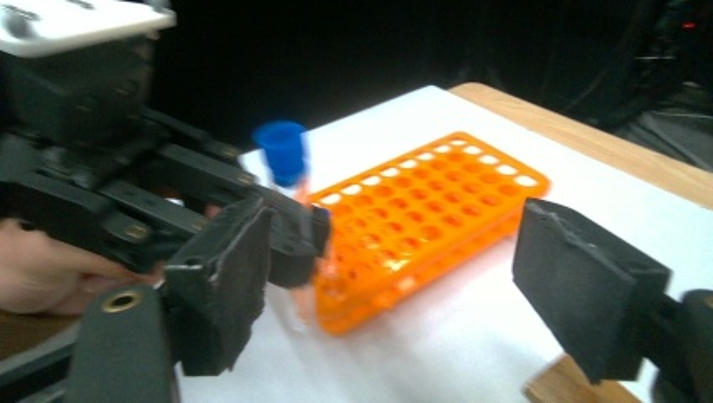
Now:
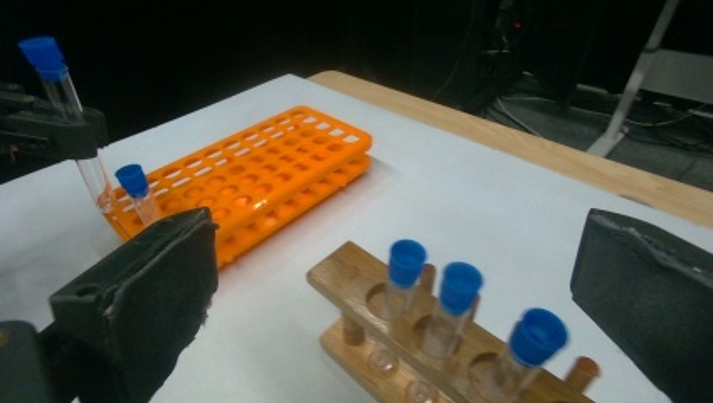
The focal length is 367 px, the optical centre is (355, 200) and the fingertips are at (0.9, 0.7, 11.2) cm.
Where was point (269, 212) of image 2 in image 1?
[437, 260]
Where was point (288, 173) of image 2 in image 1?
[456, 217]
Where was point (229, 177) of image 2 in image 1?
[390, 211]
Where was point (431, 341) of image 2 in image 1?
out of view
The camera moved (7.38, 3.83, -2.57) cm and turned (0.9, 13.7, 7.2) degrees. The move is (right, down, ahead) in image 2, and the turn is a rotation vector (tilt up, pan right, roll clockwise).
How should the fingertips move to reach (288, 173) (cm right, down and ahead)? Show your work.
Same point in image 1: (456, 217)
Lens distortion: small
Corrected for the turn = (456, 217) rotated by (-0.9, -13.7, -7.2) degrees = (368, 215)
Parallax in x = 368 - 288 = 80 px
Pixels from centre = 368 - 355 = 13 px
Depth = (focal length * move right - pixels from centre * move ahead) / parallax = (367 * 7.38 - 13 * (-2.57)) / 80 = (2708.46 - (-33.41)) / 80 = 2741.87 / 80 = 34.3 cm
Right of the camera = (x - centre x) * depth / focal length = (288 - 355) * 34.3 / 367 = -6.3 cm
Down from the camera = (y - centre y) * depth / focal length = (173 - 200) * 34.3 / 367 = -2.5 cm
Offset = (right, down, depth) - fingertips = (-6.3, -2.5, 34.3) - (0.9, 0.7, 11.2) = (-7.2, -3.2, 23.1) cm
Would closing now pinch that exact spot? no
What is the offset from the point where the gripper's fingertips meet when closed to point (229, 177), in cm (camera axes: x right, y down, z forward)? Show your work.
Same point in image 1: (390, 211)
Lens distortion: small
Corrected for the turn = (390, 211) rotated by (-0.9, -13.7, -7.2) degrees = (303, 218)
Parallax in x = 303 - 229 = 74 px
Pixels from centre = 303 - 355 = -52 px
Depth = (focal length * move right - pixels from centre * move ahead) / parallax = (367 * 7.38 - (-52) * (-2.57)) / 74 = (2708.46 - 133.64) / 74 = 2574.82 / 74 = 34.8 cm
Right of the camera: about -12.1 cm
Down from the camera: about -2.3 cm
Offset = (right, down, depth) - fingertips = (-12.1, -2.3, 34.8) - (0.9, 0.7, 11.2) = (-13.0, -3.0, 23.6) cm
Would closing now pinch that exact spot? no
